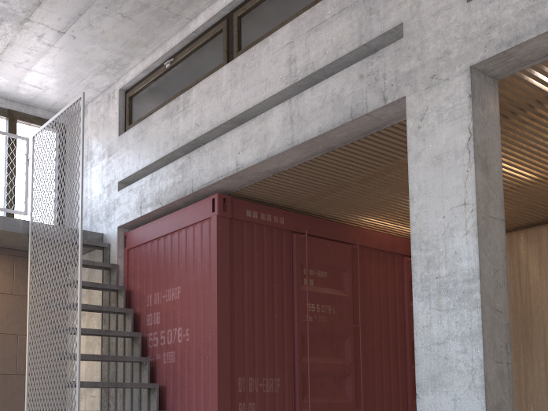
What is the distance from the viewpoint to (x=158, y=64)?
8322mm

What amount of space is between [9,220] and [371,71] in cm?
454

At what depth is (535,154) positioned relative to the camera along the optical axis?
6.44m

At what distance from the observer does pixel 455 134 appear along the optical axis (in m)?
4.84

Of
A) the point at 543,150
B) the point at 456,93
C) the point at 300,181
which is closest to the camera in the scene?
the point at 456,93

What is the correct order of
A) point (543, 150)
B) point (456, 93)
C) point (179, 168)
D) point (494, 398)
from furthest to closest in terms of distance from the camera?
point (179, 168) > point (543, 150) > point (456, 93) > point (494, 398)

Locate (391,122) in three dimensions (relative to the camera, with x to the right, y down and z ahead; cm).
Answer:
(92, -63, 570)

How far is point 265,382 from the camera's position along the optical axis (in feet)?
22.7

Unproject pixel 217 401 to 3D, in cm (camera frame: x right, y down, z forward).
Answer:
(-54, 187, 643)

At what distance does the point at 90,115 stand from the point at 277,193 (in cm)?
342

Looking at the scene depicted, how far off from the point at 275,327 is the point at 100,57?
3.80 m

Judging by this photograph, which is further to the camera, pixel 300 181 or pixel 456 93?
pixel 300 181

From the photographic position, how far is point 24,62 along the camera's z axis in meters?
8.45

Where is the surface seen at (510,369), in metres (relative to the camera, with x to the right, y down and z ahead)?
(1.55, 1.07, 4.48)

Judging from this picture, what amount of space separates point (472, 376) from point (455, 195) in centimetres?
121

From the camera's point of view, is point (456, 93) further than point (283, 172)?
No

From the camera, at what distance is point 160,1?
742 centimetres

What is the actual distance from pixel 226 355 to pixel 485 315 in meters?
2.96

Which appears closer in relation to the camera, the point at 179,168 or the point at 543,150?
the point at 543,150

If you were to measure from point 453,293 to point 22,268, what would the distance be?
5959mm

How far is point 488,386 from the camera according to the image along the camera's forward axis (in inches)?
169

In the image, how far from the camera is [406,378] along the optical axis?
8.40 metres

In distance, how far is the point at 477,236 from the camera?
179 inches
